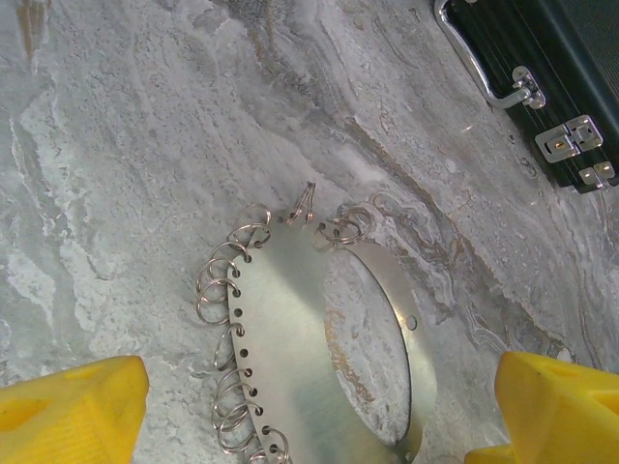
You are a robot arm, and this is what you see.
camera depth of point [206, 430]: 17.4 centimeters.
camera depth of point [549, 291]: 30.5 centimeters.
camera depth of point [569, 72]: 26.9 centimeters.
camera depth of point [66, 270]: 16.2 centimeters.
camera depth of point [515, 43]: 28.1 centimeters.
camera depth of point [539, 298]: 29.8 centimeters.
